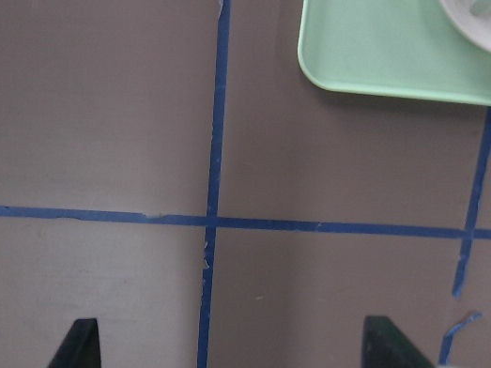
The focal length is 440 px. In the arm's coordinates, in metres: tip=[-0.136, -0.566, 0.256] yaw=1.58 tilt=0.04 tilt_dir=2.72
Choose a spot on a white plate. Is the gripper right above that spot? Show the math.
White plate: at (475, 27)
Where the gripper would land: (212, 219)
Gap right in the picture ~ 0.222 m
Gap up in the picture ~ 0.161 m
Picture right, in the arm's axes = (cos(yaw), sin(yaw)) = (cos(1.58), sin(1.58)) = (-0.009, 1.000)
Picture up, in the arm's axes = (-sin(yaw), cos(yaw)) = (-1.000, -0.009)
Move = gap right * picture right + gap up * picture up = 0.222 * (-0.009, 1.000) + 0.161 * (-1.000, -0.009) = (-0.163, 0.221) m
New position = tip + move = (-0.136, -0.566) + (-0.163, 0.221) = (-0.299, -0.345) m
Distance to move = sqrt((-0.163)**2 + 0.221**2) = 0.275 m
Lined up (within 0.02 m)? 0.275 >= 0.02, so no
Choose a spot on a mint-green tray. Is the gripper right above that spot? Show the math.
Mint-green tray: at (379, 47)
Where the gripper would land: (212, 219)
Gap right in the picture ~ 0.142 m
Gap up in the picture ~ 0.147 m
Picture right, in the arm's axes = (cos(yaw), sin(yaw)) = (cos(1.58), sin(1.58)) = (-0.009, 1.000)
Picture up, in the arm's axes = (-sin(yaw), cos(yaw)) = (-1.000, -0.009)
Move = gap right * picture right + gap up * picture up = 0.142 * (-0.009, 1.000) + 0.147 * (-1.000, -0.009) = (-0.148, 0.141) m
New position = tip + move = (-0.136, -0.566) + (-0.148, 0.141) = (-0.284, -0.425) m
Distance to move = sqrt((-0.148)**2 + 0.141**2) = 0.204 m
Lined up (within 0.02 m)? 0.204 >= 0.02, so no
